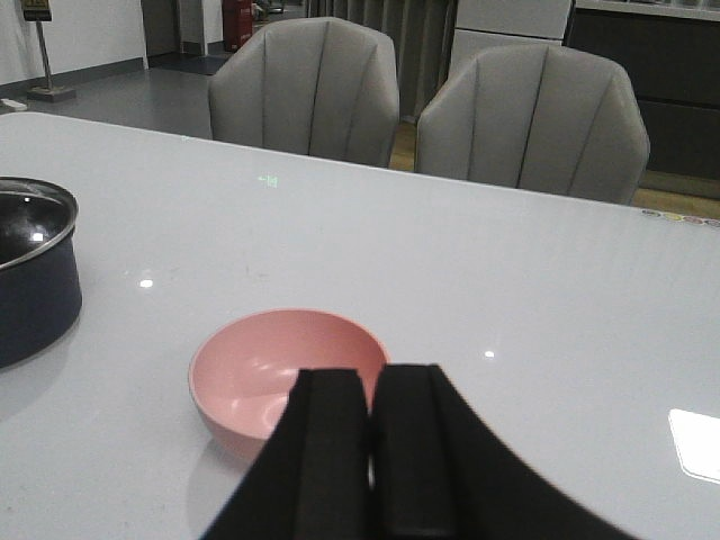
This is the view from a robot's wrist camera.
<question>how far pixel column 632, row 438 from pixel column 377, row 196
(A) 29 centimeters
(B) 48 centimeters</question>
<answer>B</answer>
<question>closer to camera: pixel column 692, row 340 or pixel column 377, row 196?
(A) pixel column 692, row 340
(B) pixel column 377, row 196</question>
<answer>A</answer>
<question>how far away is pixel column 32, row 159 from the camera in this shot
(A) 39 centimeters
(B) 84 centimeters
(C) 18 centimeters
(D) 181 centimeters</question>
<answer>B</answer>
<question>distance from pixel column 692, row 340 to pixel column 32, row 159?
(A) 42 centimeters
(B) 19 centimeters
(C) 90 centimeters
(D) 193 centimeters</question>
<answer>C</answer>
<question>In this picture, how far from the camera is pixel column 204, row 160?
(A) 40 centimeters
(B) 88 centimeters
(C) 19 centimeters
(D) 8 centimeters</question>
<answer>B</answer>
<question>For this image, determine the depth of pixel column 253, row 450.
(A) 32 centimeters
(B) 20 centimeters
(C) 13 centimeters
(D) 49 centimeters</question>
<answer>A</answer>
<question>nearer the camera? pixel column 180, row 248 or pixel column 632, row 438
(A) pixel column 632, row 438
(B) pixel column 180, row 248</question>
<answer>A</answer>
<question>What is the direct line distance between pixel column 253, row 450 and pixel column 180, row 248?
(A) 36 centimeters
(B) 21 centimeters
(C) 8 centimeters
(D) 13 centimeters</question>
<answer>A</answer>
